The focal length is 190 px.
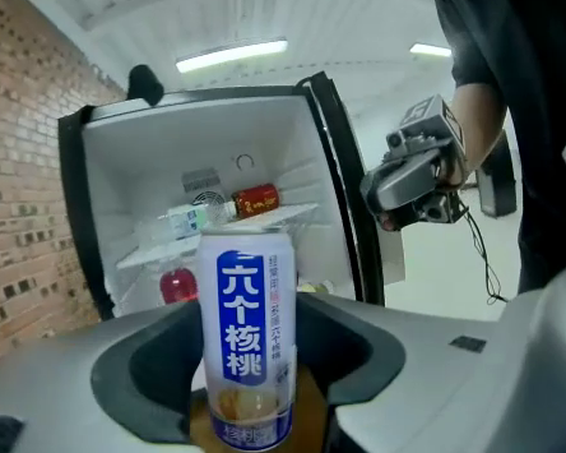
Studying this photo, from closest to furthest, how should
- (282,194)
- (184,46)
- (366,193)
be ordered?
(366,193) → (282,194) → (184,46)

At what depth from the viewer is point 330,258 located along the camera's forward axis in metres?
0.394

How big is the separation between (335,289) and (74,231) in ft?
1.483

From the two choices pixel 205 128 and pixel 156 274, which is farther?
pixel 156 274

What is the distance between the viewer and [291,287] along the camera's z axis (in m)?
0.092

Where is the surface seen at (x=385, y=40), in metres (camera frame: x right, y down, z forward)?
(1.816, -2.813, 2.133)

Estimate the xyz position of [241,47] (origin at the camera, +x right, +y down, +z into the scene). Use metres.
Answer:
(-0.311, -1.647, 1.302)

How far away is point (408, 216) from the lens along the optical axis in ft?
0.744

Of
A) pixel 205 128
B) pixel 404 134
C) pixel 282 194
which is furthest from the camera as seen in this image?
pixel 282 194

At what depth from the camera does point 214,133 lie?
0.327 m

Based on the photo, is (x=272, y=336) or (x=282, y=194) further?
(x=282, y=194)

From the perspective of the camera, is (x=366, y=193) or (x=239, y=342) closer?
(x=239, y=342)

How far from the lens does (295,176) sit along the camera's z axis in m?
0.406

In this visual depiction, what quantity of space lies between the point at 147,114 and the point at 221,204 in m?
0.245

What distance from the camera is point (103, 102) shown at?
0.916m

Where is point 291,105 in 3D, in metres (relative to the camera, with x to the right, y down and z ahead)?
(0.022, -0.218, 0.311)

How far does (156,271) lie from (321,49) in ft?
10.998

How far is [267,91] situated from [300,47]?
285.5 cm

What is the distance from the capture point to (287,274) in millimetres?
92

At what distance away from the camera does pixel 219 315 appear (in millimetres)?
83

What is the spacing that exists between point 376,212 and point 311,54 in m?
3.281

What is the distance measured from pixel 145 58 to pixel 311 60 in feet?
8.001

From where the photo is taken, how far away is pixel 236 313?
84mm
